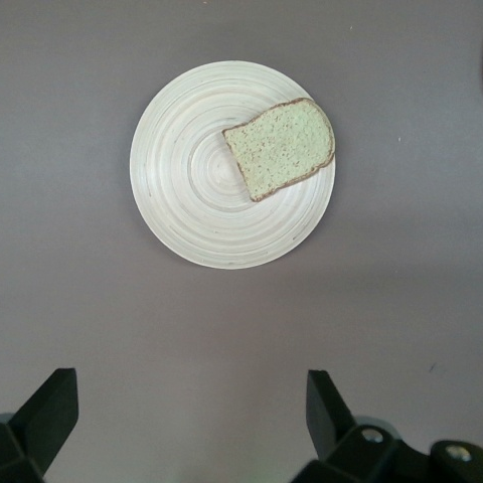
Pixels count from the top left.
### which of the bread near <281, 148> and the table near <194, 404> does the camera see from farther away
The table

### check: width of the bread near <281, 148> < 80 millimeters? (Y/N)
N

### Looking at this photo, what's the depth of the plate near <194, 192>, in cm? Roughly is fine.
About 61 centimeters

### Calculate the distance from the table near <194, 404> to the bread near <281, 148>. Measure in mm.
About 449 millimeters

